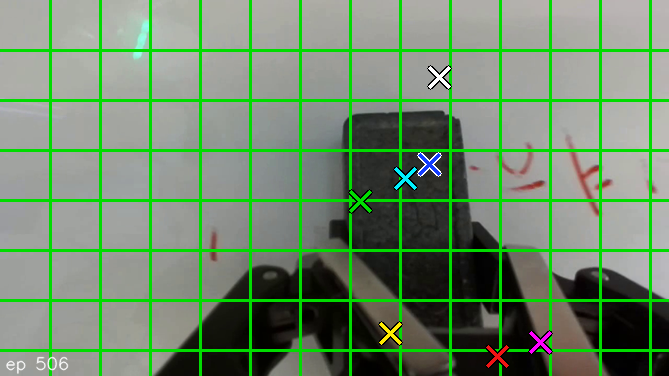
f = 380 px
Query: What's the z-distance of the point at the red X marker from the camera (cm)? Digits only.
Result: 8.6
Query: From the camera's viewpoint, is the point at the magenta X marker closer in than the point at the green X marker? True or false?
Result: True.
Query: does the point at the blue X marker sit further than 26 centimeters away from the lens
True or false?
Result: False.
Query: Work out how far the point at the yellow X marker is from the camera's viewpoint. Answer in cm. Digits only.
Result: 8.2
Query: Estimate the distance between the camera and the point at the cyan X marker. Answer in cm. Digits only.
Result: 15.5
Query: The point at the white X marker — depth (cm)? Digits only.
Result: 20.4
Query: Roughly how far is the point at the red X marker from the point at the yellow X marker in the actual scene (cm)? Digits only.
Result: 2.5
